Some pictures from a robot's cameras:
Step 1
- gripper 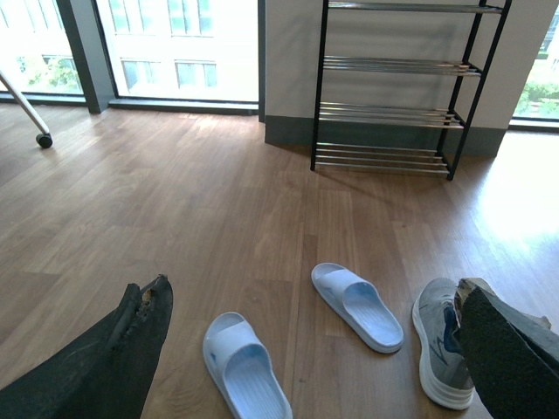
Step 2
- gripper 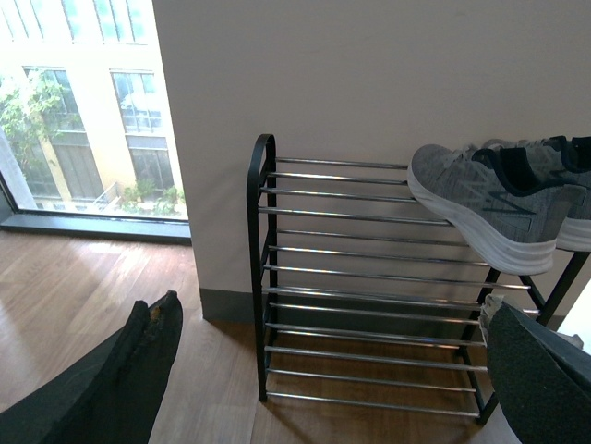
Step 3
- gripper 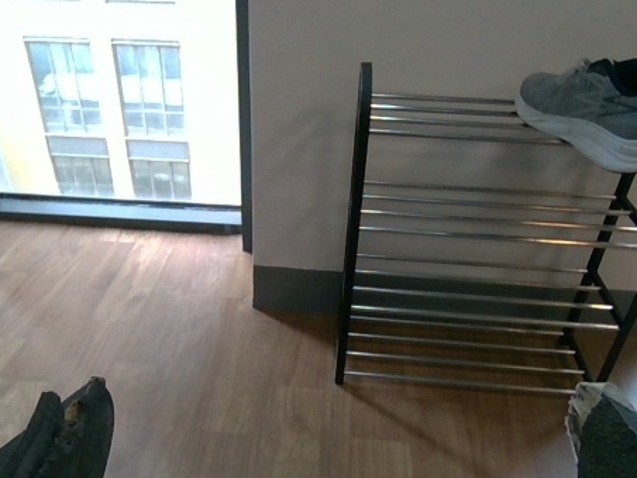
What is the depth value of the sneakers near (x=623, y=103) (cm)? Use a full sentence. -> The image puts the sneakers near (x=623, y=103) at a depth of 64.2 cm.
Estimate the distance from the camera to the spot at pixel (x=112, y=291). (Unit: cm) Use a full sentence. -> The camera is separated from the spot at pixel (x=112, y=291) by 123.2 cm.
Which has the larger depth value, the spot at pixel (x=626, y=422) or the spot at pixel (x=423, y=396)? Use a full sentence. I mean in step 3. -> Measured from the camera, the farther of the spot at pixel (x=626, y=422) and the spot at pixel (x=423, y=396) is the spot at pixel (x=423, y=396).
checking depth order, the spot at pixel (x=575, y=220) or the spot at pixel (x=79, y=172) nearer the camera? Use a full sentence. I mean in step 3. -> The nearer to the camera, of the spot at pixel (x=575, y=220) and the spot at pixel (x=79, y=172), is the spot at pixel (x=575, y=220).
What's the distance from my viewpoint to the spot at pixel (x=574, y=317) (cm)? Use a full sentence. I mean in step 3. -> From the lens, the spot at pixel (x=574, y=317) is about 115.7 cm away.
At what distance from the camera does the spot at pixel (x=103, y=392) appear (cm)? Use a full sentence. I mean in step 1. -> As far as I can tell, the spot at pixel (x=103, y=392) is 6.8 cm from the camera.
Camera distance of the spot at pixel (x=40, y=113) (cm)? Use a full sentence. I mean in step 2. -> The distance between the camera and the spot at pixel (x=40, y=113) comes out to 116.1 cm.
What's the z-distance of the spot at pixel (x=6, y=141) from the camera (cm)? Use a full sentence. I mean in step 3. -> The image puts the spot at pixel (x=6, y=141) at a depth of 151.4 cm.
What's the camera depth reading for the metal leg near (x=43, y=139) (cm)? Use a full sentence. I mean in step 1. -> The metal leg near (x=43, y=139) appears at a camera distance of 143.7 cm.
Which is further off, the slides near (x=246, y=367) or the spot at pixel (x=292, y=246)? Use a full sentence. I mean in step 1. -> Looking at the slides near (x=246, y=367) and the spot at pixel (x=292, y=246), the one further back is the spot at pixel (x=292, y=246).
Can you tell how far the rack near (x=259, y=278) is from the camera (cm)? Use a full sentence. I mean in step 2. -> The distance between the camera and the rack near (x=259, y=278) comes out to 56.8 cm.
